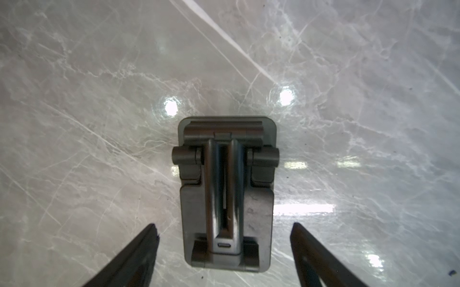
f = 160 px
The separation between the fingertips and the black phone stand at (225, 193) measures 21 mm.
